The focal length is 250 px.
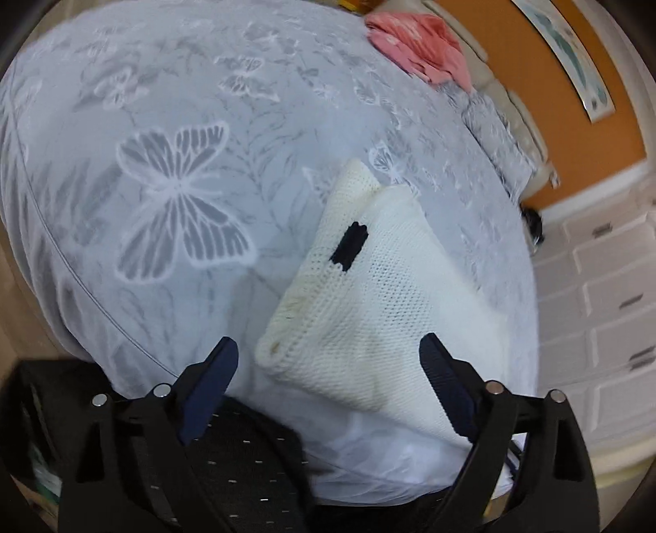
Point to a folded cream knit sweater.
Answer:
(369, 295)

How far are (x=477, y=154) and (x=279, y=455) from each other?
4.337ft

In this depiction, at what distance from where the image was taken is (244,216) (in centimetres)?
19.6

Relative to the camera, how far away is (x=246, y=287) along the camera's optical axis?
18.0 cm

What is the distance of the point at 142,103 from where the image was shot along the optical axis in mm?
157

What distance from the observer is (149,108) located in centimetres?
16.2

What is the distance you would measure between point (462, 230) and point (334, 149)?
330mm

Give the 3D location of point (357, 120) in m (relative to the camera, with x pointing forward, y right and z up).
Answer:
(0.355, 0.049, 0.233)

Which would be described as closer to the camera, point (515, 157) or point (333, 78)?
point (333, 78)

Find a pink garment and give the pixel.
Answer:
[422,45]

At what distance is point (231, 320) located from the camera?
6.56 inches

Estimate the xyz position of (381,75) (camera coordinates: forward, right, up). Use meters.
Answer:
(0.553, 0.156, 0.540)

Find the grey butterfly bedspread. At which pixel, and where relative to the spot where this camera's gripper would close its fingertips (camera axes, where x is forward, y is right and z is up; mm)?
(176, 123), offset (46, -139, 168)

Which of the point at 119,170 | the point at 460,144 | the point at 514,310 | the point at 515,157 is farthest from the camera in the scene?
the point at 515,157

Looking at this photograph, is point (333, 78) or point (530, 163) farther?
point (530, 163)

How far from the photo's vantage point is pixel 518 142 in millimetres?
1197

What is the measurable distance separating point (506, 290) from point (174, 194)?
0.764 metres

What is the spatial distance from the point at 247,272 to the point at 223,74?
25.4 centimetres

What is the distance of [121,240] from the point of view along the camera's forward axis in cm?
13.3

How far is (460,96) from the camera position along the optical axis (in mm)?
1068
